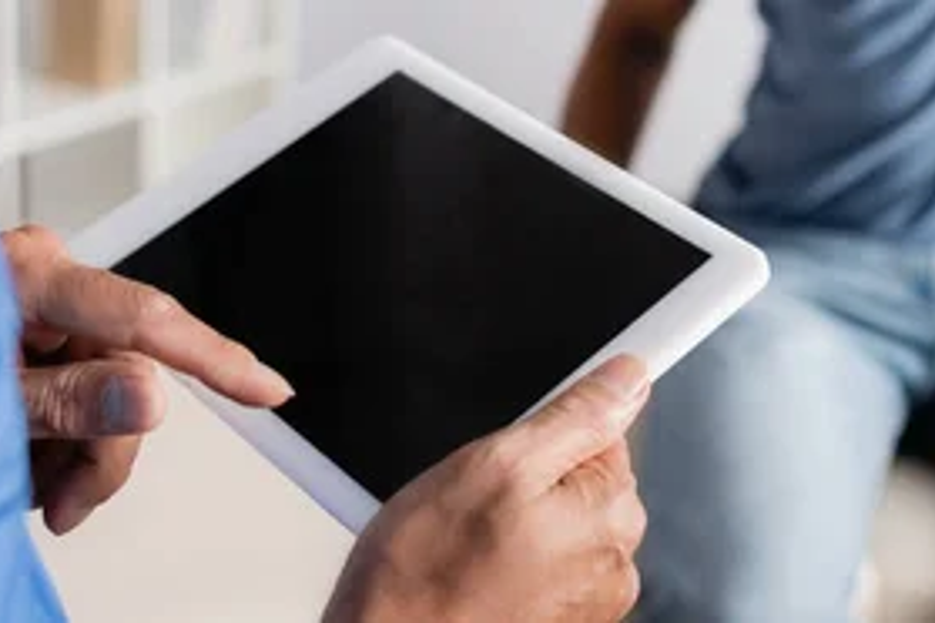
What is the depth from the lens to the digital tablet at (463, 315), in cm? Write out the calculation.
Opposite edges: (71, 245), (768, 271)
True size across the line of sight ≈ 27.5 cm
Size in pixels = sqrt((768 - 71)^2 + (271 - 245)^2) = 697 px
Focal length ≈ 2000 px
Distance from the camera = focal length * true size / size in pixels = 2000 * 27.5 / 697 = 78.9 cm
